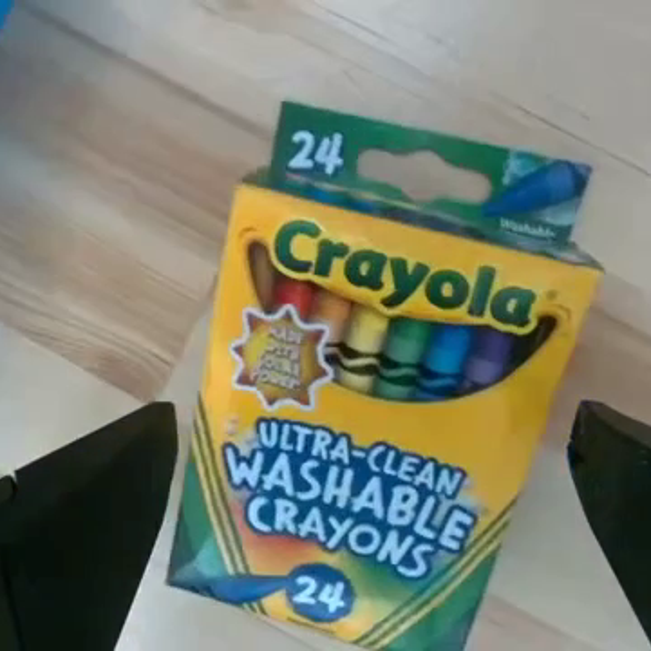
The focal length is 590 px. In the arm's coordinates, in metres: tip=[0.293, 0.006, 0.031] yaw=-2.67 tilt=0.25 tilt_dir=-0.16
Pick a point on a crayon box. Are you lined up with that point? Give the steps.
Crayon box: pixel (377, 416)
Spot straight below the gripper: (382, 409)
Error right in the image ~ -0.001 m
Error up in the image ~ -0.002 m
Image right, in the arm's axes = (cos(yaw), sin(yaw)) = (cos(-2.67), sin(-2.67)) = (-0.891, -0.454)
Image up, in the arm's axes = (-sin(yaw), cos(yaw)) = (0.454, -0.891)
Move = error right * image right + error up * image up = -0.001 * (-0.891, -0.454) + (-0.002) * (0.454, -0.891) = (0.000, 0.002) m
Target = tip + move = (0.293, 0.006) + (0.000, 0.002) = (0.293, 0.008) m
Distance to move = sqrt(0.000**2 + 0.002**2) = 0.002 m
Lined up (within 0.02 m)? 0.002 < 0.02, so yes
